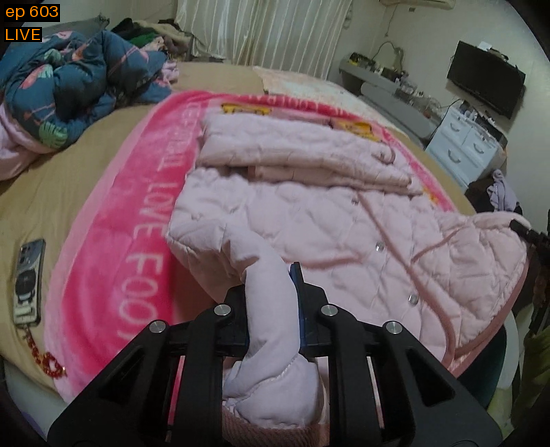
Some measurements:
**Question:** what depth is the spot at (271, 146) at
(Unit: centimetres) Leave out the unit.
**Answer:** 32

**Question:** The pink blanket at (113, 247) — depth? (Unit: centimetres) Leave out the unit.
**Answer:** 22

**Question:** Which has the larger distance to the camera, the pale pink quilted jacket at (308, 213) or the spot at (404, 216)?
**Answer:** spot at (404, 216)

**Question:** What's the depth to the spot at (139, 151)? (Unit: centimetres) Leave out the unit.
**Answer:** 39

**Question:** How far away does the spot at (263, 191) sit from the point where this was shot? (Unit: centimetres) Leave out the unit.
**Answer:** 32

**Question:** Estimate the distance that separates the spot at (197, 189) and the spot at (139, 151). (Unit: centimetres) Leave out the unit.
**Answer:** 24

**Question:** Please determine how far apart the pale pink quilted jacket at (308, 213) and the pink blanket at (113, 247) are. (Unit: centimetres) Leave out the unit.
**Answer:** 28

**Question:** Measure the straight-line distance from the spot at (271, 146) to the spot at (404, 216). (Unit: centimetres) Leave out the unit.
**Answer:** 28

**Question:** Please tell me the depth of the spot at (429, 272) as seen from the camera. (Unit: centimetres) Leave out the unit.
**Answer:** 26

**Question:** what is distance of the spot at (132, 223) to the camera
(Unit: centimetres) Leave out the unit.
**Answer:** 25

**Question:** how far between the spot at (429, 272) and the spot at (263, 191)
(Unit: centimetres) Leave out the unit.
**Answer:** 29

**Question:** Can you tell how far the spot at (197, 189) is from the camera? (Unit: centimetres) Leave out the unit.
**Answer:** 28

